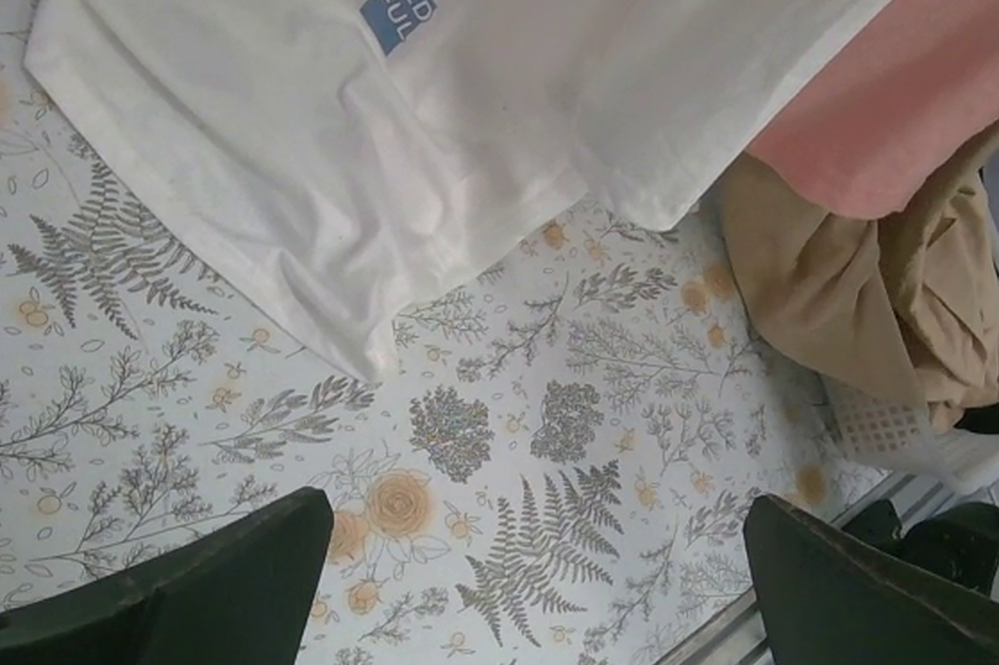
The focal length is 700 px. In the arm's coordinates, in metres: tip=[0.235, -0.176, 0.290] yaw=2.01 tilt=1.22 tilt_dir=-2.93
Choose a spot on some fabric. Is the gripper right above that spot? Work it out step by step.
Fabric: at (964, 45)
Spot straight below the gripper: (263, 568)
Offset right in the picture ≈ 0.285 m
Offset up in the picture ≈ 0.277 m
Picture right, in the arm's axes = (cos(yaw), sin(yaw)) = (cos(2.01), sin(2.01)) = (-0.425, 0.905)
Picture up, in the arm's axes = (-sin(yaw), cos(yaw)) = (-0.905, -0.425)
Move = offset right × picture right + offset up × picture up = 0.285 × (-0.425, 0.905) + 0.277 × (-0.905, -0.425) = (-0.372, 0.140) m
Goal = tip + move = (0.235, -0.176) + (-0.372, 0.140) = (-0.137, -0.036) m
Length of the move = √((-0.372)² + 0.140²) = 0.397 m
Lined up (within 0.02 m)? 0.397 ≥ 0.02, so no
